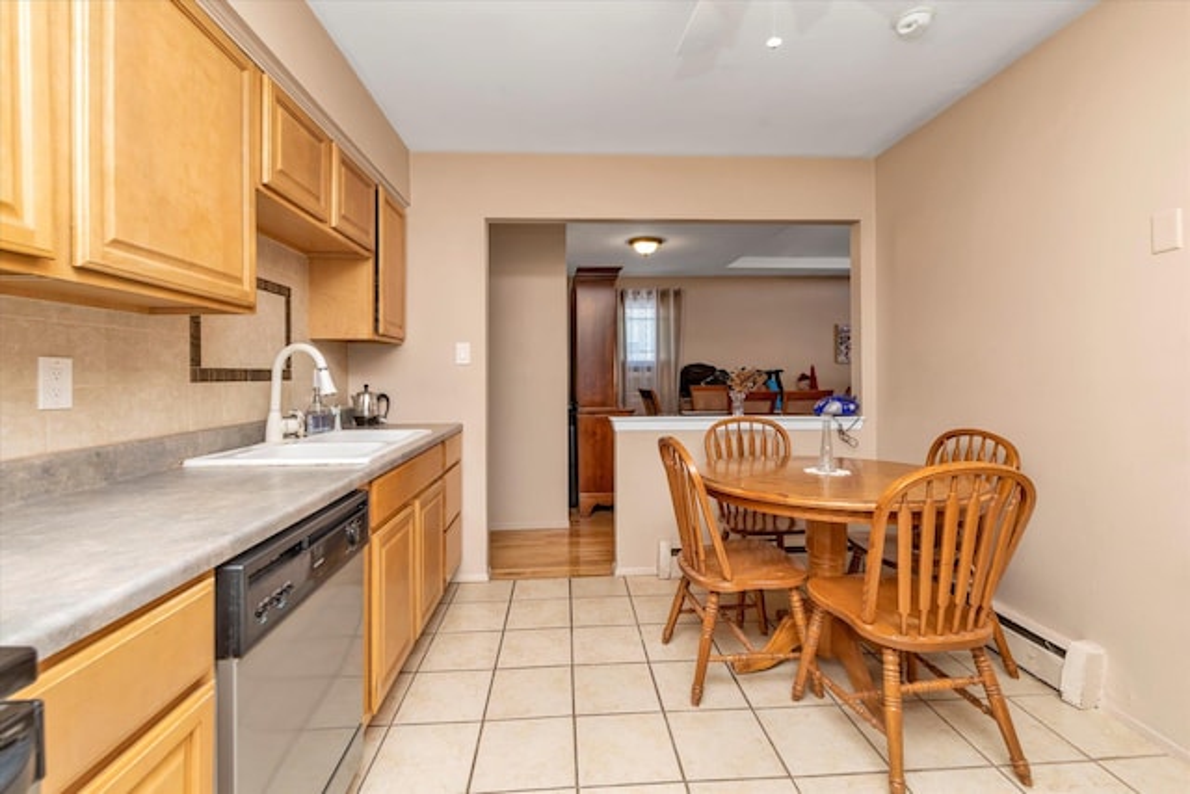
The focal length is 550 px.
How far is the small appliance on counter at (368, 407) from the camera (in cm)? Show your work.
Opposite edges: (365, 383), (365, 426)
Actual span ~ 22.8 cm
Span in the image = 426 - 383 = 43 px
Distance from the camera = focal length * actual span / span in the image = 550 * 22.8 / 43 = 291.6 cm
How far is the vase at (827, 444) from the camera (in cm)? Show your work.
Opposite edges: (823, 414), (827, 475)
Actual span ~ 24.5 cm
Span in the image = sqrt((827 - 823)**2 + (475 - 414)**2) = 61 px
Distance from the camera = focal length * actual span / span in the image = 550 * 24.5 / 61 = 220.9 cm
